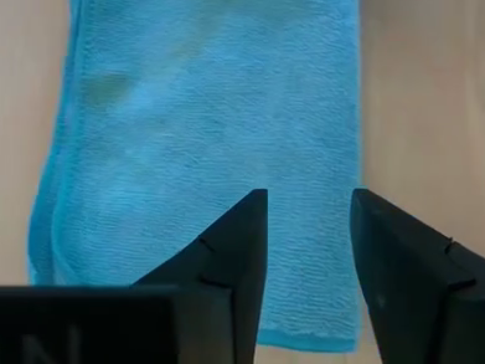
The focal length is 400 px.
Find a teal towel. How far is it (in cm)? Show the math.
Pixel: (209, 111)
Endpoints: (54, 132), (357, 134)
Size in pixels = sqrt((357 - 54)^2 + (134 - 132)^2) = 303 px
Real size: about 14.7 cm
Depth = focal length * real size / size in pixels = 400 * 14.7 / 303 = 19.4 cm
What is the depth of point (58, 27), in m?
0.230
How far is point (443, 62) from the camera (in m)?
0.174
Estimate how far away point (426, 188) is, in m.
0.165
